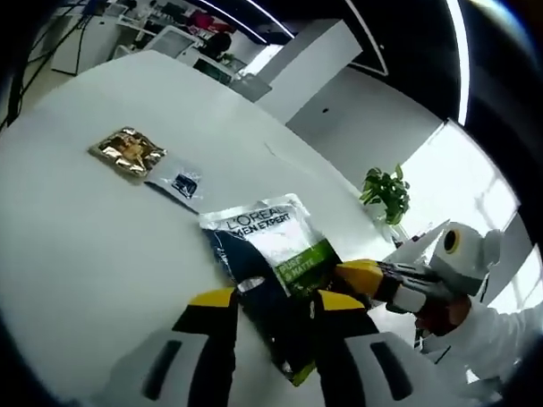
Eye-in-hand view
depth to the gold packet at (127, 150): 12.9 centimeters.
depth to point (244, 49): 368.5 centimeters.
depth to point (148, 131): 16.9 centimeters.
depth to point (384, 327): 23.0 centimeters.
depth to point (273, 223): 17.2 centimeters.
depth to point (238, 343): 9.4 centimeters.
